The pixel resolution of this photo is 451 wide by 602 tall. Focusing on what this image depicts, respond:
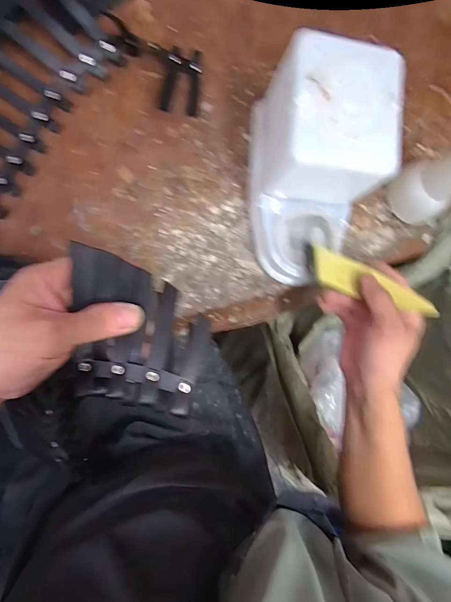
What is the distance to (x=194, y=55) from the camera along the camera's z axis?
358 mm

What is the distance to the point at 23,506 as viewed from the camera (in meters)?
0.37

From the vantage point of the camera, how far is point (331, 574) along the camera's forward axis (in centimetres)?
24.6

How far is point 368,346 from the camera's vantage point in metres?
0.31

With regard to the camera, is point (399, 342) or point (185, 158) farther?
point (185, 158)

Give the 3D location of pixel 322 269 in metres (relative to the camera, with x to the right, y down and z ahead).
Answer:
(0.099, -0.032, 0.326)

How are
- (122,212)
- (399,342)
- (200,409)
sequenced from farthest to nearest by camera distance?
1. (200,409)
2. (122,212)
3. (399,342)

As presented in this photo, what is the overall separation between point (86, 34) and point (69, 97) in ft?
0.21

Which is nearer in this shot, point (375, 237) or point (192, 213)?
point (192, 213)

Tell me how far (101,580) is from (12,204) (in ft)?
1.11

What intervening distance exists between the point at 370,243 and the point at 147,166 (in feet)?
0.91

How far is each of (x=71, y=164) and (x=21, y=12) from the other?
0.14m

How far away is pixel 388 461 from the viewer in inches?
12.53

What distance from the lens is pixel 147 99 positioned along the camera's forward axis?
35.1 cm

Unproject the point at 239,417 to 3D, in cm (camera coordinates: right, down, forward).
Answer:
(2.2, 18.7, 51.2)

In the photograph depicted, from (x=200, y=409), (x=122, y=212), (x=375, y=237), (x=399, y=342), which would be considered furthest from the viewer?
(x=200, y=409)

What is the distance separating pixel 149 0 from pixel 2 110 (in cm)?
20.3

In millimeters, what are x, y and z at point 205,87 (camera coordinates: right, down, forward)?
(-22, -240, 359)

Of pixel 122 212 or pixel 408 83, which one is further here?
pixel 408 83

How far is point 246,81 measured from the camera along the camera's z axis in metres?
0.37

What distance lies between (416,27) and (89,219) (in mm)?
486

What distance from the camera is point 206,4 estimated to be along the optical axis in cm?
37.1

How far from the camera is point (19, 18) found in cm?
31.0
